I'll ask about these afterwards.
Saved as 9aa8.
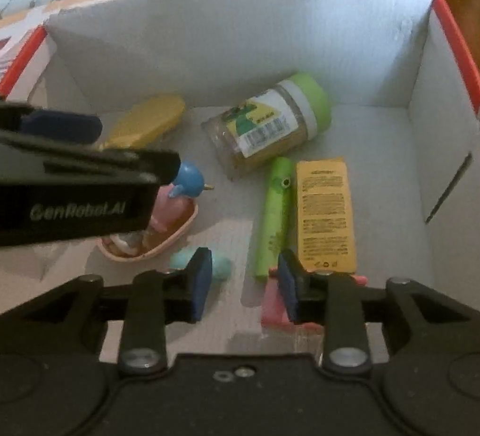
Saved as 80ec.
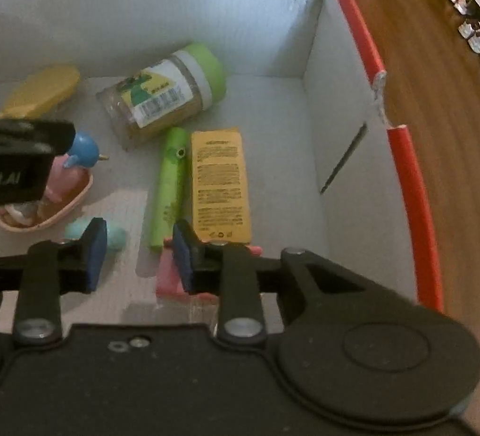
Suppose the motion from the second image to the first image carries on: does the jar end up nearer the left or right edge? right
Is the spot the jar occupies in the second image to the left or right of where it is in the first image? left
